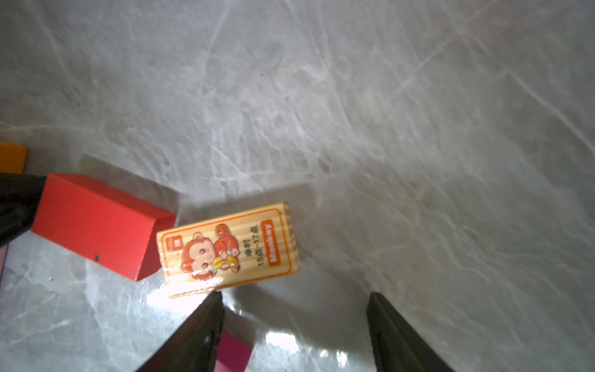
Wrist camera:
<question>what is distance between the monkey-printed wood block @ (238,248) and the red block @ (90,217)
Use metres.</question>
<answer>0.073 metres</answer>
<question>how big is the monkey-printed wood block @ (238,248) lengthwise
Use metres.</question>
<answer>0.061 metres</answer>
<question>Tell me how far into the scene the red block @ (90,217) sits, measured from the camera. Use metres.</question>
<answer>0.098 metres</answer>
